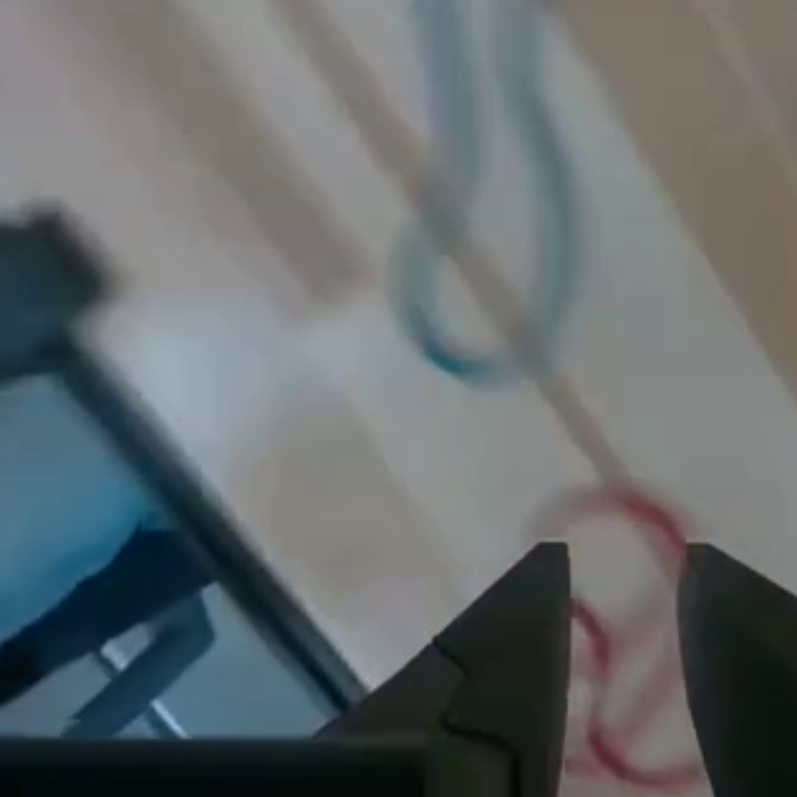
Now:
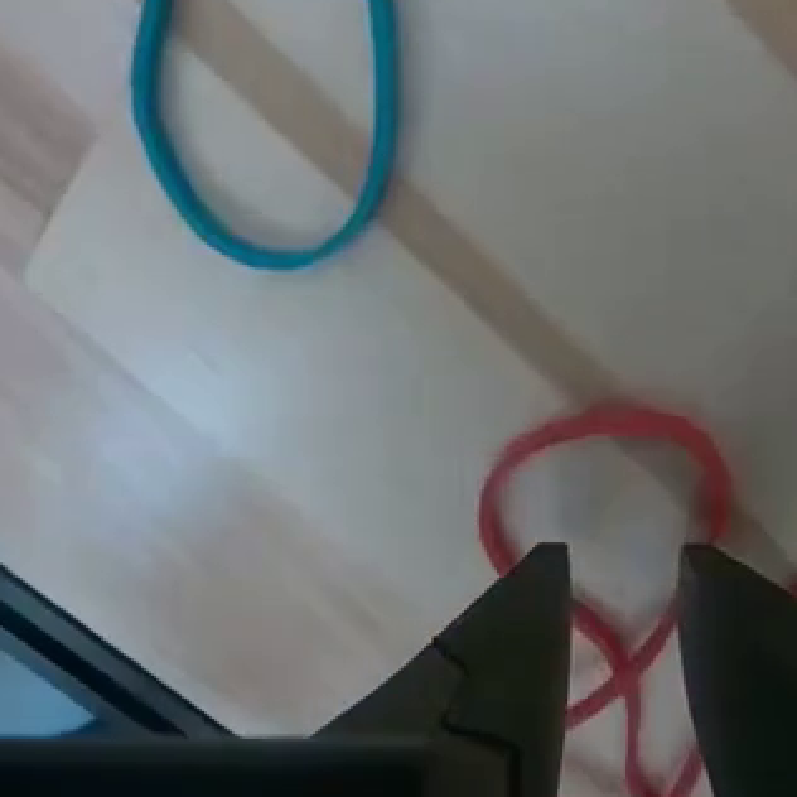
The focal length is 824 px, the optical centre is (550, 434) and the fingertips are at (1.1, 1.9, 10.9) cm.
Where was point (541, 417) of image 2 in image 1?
[581, 482]
